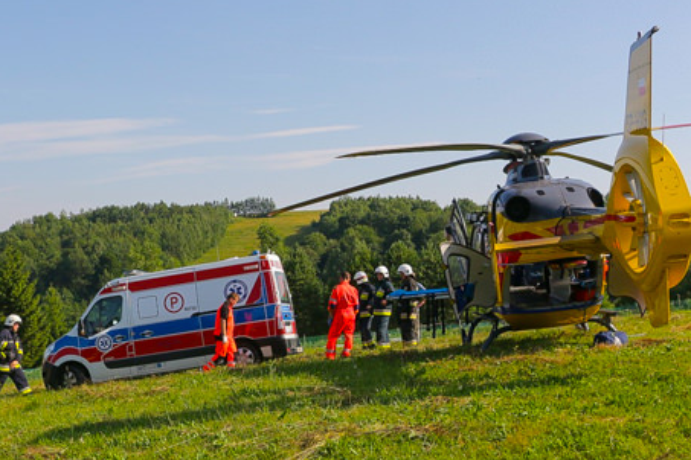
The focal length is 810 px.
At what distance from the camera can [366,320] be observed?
61.7ft

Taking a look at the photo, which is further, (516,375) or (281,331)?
(281,331)

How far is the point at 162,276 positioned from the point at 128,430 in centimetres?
948

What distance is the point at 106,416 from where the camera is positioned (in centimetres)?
1161

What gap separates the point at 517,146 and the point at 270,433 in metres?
7.38

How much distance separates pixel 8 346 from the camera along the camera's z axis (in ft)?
57.9

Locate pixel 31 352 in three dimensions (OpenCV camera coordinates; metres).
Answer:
(-29.86, 11.63, 74.05)

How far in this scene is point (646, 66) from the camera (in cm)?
1054

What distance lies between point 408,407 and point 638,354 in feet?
12.2

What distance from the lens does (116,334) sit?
1901 centimetres

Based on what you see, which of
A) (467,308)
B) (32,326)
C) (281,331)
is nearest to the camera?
(467,308)

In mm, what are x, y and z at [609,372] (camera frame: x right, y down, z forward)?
(3230, 1782, 10375)

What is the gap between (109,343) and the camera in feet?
62.3

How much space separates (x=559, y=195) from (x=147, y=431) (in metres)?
7.23

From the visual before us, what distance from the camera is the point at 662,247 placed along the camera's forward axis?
978 centimetres

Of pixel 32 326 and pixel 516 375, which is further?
pixel 32 326

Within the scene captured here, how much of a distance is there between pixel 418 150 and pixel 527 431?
5.42 meters

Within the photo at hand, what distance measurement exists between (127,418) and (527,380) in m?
5.45

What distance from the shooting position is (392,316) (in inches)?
818

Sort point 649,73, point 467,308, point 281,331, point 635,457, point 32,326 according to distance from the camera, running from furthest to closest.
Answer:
point 32,326 → point 281,331 → point 467,308 → point 649,73 → point 635,457

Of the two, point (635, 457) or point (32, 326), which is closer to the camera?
point (635, 457)

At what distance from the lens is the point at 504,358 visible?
12589mm

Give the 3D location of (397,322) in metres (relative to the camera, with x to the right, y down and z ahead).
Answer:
(1.22, 2.24, 19.70)
